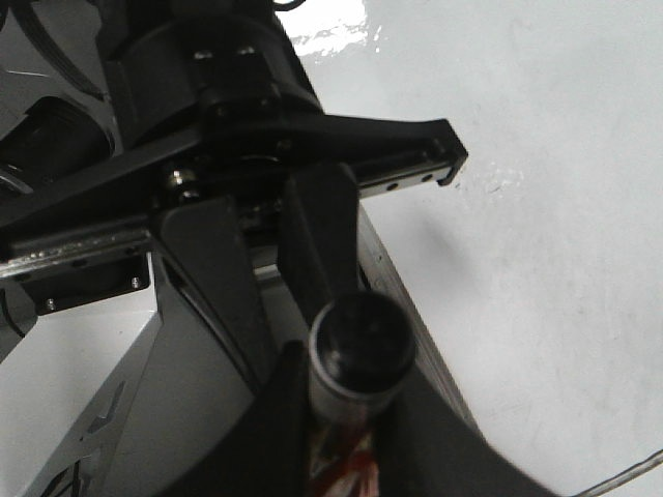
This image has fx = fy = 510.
Q1. How far away does pixel [494, 310] sit from the point where this was shot? Answer in centimetres. A rough figure will do. Spell it out.
A1. twenty-seven centimetres

Q2. How far away does pixel [209, 119] sit from the point where this was shot? Answer in centimetres. A rough figure will do. Spell it out.
A2. fourteen centimetres

Q3. How far away does pixel [73, 71] sit from the point where this was shot? Answer in centimetres. A rough figure will do. Spell it out.
A3. twenty-six centimetres

Q4. How far away does pixel [128, 138] sit from the point where this was shot? Answer in centimetres. A rough figure will do. Spell it out.
A4. fourteen centimetres

Q5. How far away does pixel [301, 158] sit from the point where this was shot? Answer in centimetres. A rough figure will do. Spell it out.
A5. sixteen centimetres

Q6. How far away does pixel [258, 465] sit from the point where this was shot? Answer in centimetres. A rough figure will do. Spell it out.
A6. seven centimetres

Q7. Tell me the distance between pixel [258, 465] and pixel [301, 158]. Answer in centimetres. A rough figure will do. Spell it out.
A7. ten centimetres

Q8. How far apart, point to point, are pixel [494, 310] and pixel [128, 138]? Answer in centimetres. A rough figure will do. Spell it out.
A8. twenty-one centimetres

